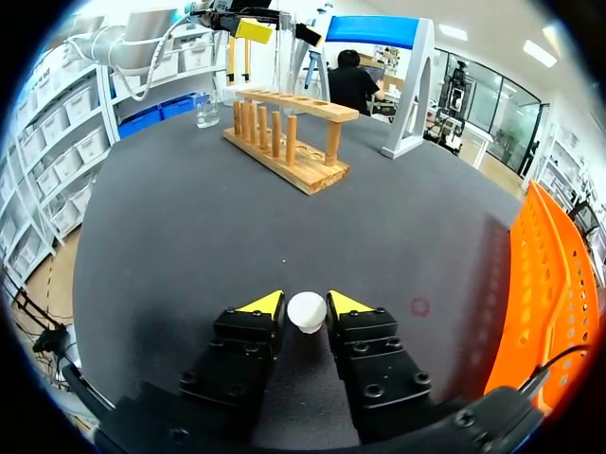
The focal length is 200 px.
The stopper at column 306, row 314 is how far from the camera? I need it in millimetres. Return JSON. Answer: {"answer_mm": 93}
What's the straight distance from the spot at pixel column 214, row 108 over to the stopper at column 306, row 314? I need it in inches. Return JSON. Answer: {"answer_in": 18.7}
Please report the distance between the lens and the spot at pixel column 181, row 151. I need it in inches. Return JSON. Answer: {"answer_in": 11.7}
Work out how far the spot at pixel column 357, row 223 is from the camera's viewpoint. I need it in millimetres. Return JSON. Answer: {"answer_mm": 186}
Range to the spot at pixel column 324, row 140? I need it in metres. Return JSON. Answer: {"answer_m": 0.328}
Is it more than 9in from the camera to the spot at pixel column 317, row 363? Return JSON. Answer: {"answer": false}
